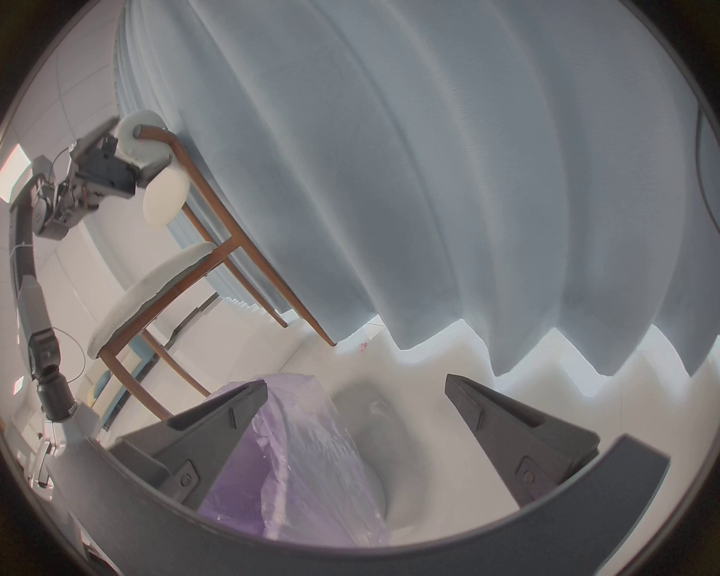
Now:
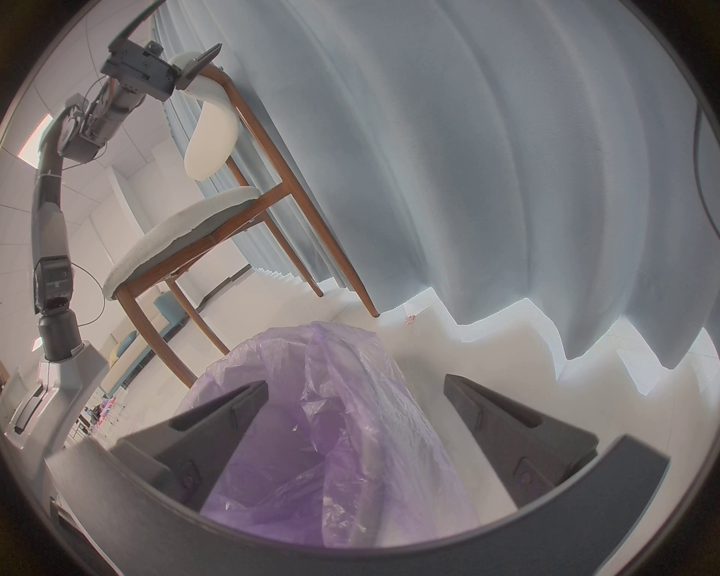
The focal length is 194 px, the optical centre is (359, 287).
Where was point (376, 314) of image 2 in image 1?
[332, 343]
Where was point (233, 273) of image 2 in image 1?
[201, 303]
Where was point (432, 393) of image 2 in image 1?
[382, 413]
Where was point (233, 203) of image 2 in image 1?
[190, 263]
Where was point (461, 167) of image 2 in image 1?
[376, 224]
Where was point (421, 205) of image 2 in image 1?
[348, 257]
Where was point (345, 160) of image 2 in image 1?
[285, 213]
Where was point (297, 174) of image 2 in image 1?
[244, 228]
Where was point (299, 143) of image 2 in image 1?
[242, 201]
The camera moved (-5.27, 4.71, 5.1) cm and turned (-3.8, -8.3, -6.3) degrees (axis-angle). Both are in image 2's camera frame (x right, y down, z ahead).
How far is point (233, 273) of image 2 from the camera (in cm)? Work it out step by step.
Match in image 1: (201, 303)
Lens distortion: too large to triangulate
Depth by eye ≈ 296.0 cm
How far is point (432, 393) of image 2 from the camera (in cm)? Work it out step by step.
Match in image 1: (382, 413)
Lens distortion: too large to triangulate
Depth by eye ≈ 27.9 cm
